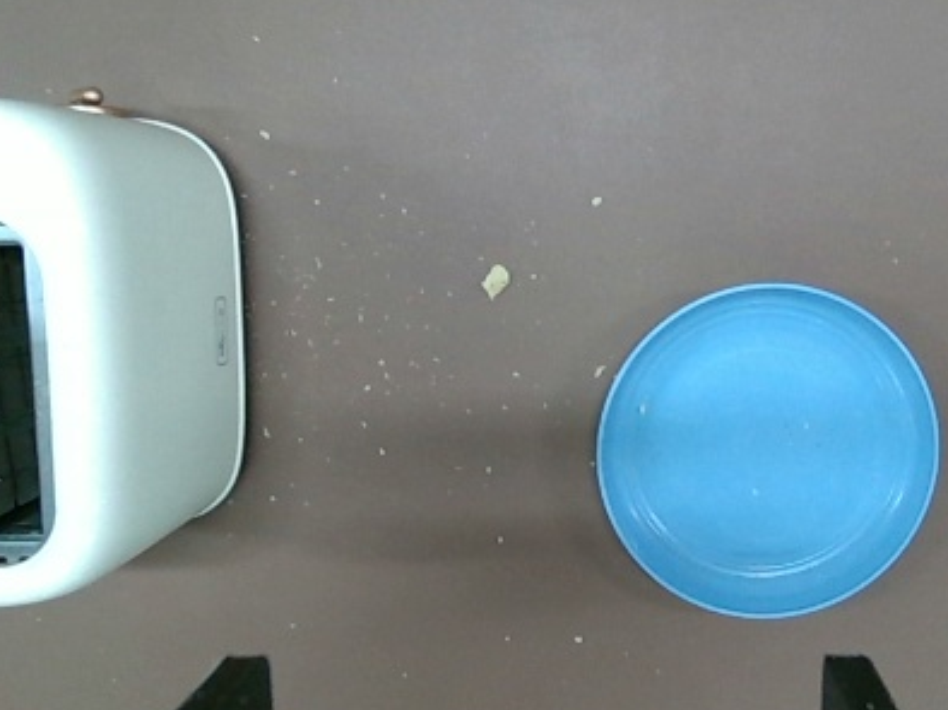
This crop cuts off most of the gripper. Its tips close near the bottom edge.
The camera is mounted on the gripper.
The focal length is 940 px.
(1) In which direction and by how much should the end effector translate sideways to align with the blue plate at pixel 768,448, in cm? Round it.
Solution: Something like 10 centimeters to the right.
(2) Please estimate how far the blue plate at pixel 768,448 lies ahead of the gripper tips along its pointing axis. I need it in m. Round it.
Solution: The blue plate at pixel 768,448: 0.39 meters.
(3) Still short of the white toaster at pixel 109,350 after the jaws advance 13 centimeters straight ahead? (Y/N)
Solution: Y
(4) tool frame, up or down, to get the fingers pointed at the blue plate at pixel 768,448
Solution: For pointing at the blue plate at pixel 768,448, the required vertical shift in the gripper's own frame is down.
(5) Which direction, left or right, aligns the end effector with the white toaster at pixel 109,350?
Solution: Left, as far as I can tell.
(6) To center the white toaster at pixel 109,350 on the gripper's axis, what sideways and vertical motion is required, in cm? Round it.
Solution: Move 21 centimeters to the left and 3 centimeters up.
